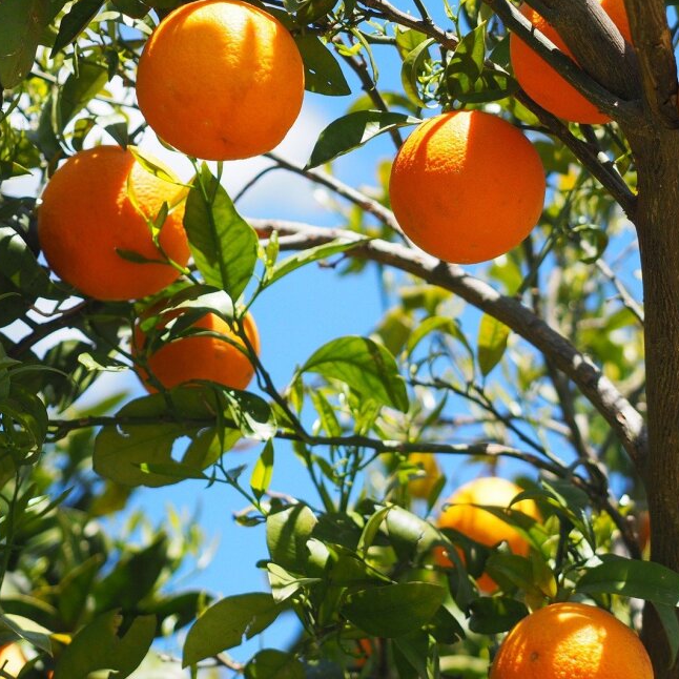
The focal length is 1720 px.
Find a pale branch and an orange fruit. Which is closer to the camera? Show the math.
Pale branch: at (487, 305), depth ≈ 102.5 cm
Orange fruit: at (221, 80), depth ≈ 78.6 cm
Comparison: 78.6 < 102.5
Answer: orange fruit
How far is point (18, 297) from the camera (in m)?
0.921
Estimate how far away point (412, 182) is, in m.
0.837
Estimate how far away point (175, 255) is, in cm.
92.6
